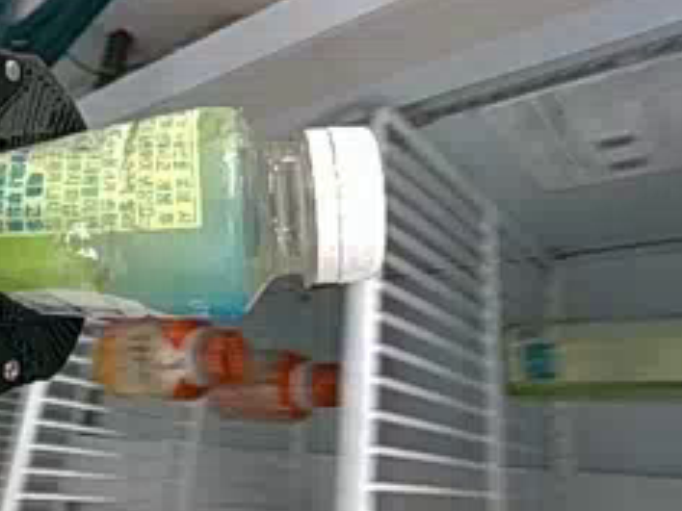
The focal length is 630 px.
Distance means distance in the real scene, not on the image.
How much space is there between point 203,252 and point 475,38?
0.767 feet

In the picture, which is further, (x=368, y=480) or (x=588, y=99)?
(x=588, y=99)

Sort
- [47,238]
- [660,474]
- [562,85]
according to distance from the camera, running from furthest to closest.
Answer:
[660,474]
[562,85]
[47,238]

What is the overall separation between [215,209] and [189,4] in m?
1.319

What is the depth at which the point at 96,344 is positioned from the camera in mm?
519

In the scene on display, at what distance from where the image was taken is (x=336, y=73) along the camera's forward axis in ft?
1.155

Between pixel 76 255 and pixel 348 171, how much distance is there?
2.62 inches

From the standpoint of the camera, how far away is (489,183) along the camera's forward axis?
0.477 meters

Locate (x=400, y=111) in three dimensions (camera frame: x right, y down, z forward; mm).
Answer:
(36, -89, 386)

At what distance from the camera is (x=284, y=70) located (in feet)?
1.155

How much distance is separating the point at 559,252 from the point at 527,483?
207 millimetres

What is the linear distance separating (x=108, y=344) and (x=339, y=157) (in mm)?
409

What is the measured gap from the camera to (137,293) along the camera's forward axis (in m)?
0.144

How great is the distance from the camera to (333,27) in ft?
1.039

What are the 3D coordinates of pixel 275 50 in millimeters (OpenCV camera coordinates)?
(-36, -113, 337)

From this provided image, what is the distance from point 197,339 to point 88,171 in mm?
336

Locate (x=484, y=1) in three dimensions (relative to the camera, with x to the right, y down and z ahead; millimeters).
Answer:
(67, -120, 295)

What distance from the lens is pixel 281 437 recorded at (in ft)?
2.433

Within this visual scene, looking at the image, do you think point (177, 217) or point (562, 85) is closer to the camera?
point (177, 217)

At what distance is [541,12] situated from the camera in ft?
0.989

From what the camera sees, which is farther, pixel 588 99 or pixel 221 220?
pixel 588 99

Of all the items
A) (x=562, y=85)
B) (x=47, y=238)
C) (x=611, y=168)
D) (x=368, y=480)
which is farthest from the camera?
(x=611, y=168)

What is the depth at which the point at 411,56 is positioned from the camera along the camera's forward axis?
33.6 cm
